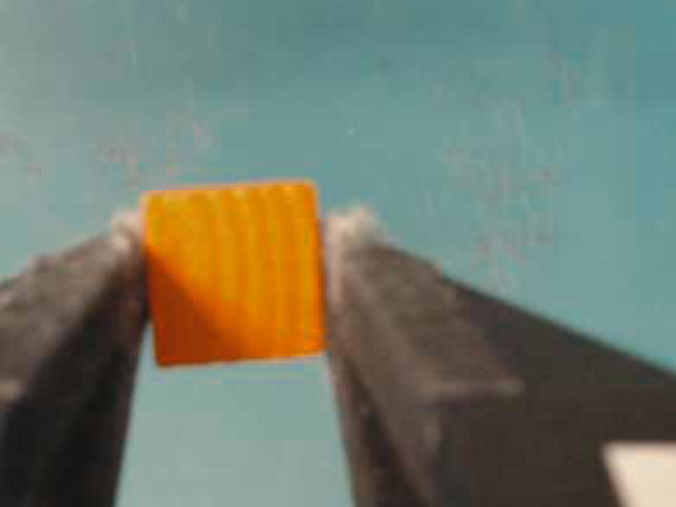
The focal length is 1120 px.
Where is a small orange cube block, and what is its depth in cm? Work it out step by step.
Position in the image: (232, 250)
Edges: (146, 279), (321, 266)
Size in the image = sqrt((321 - 146)^2 + (279 - 266)^2) = 175 px
Actual size: about 2.3 cm
Depth = focal length * actual size / size in the image = 1120 * 2.3 / 175 = 14.7 cm
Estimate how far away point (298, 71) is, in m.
0.286
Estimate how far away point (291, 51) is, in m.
0.286
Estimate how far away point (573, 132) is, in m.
0.291
